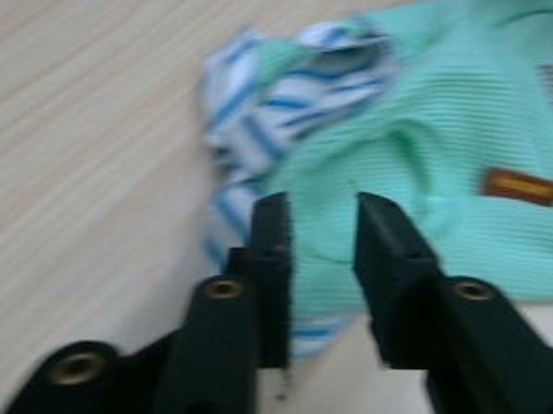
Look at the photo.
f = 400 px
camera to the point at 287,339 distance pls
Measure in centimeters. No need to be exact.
8

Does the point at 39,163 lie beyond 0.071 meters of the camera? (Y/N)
Y

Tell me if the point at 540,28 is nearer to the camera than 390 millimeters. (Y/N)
Y

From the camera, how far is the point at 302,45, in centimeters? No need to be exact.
17

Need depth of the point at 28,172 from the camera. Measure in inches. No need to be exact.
7

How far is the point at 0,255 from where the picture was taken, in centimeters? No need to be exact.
16

